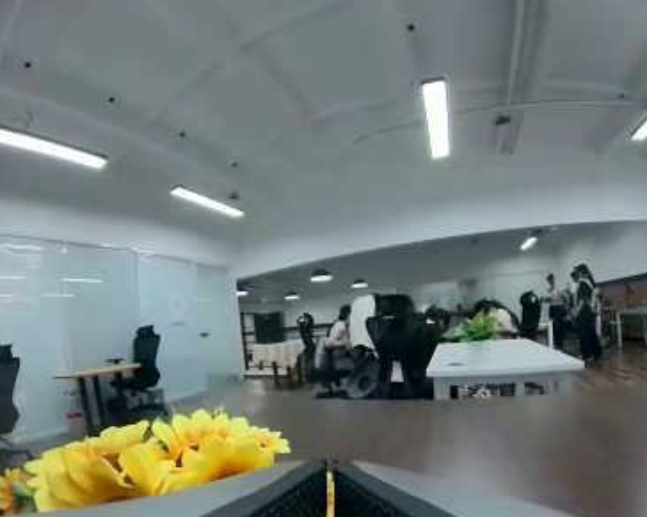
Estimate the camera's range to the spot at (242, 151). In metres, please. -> roughly 3.779 m
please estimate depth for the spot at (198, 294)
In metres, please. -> roughly 4.226 m
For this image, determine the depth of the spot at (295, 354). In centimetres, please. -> roughly 345.3 cm
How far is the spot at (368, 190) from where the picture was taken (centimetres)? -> roughly 432.5 cm
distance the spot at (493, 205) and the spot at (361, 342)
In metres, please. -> roughly 2.797 m
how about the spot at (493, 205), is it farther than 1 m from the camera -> yes
